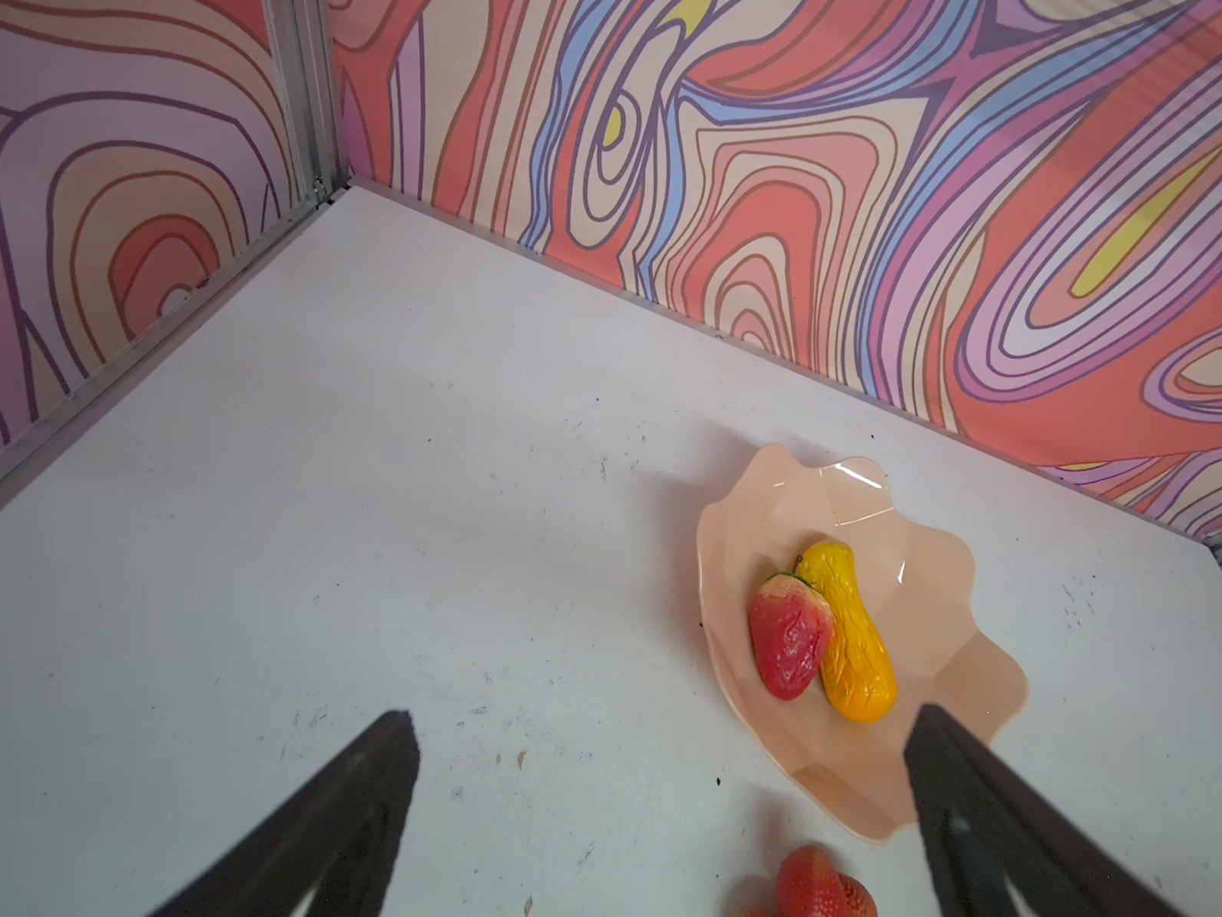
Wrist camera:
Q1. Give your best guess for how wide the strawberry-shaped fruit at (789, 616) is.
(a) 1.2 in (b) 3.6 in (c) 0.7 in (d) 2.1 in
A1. (d) 2.1 in

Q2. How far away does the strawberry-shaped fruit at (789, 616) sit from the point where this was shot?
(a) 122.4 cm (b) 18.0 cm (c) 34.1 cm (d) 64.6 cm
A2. (c) 34.1 cm

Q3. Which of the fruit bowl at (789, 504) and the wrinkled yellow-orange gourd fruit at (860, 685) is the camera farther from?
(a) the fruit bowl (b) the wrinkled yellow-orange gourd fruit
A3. (a) the fruit bowl

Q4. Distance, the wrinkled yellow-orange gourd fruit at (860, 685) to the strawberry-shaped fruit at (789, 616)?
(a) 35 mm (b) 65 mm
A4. (b) 65 mm

